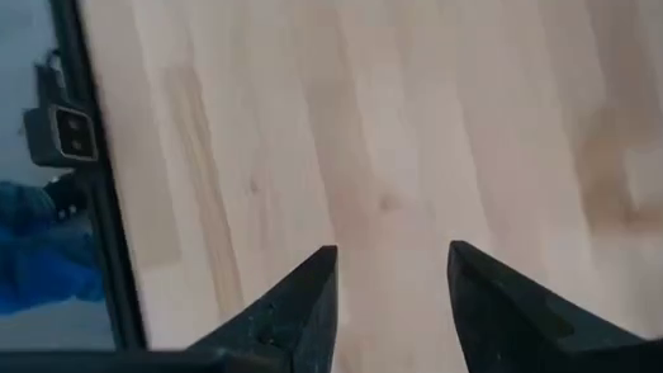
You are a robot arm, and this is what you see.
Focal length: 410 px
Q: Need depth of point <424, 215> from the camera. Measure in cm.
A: Somewhere near 37.6 cm.
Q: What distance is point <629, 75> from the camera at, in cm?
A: Roughly 37.2 cm.
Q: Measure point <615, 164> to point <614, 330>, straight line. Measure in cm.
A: About 38.5 cm, straight-line.
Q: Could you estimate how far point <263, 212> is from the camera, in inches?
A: I'd say 15.1 in.
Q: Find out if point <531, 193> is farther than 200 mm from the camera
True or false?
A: True.
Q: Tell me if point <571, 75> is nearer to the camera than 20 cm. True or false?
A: False.
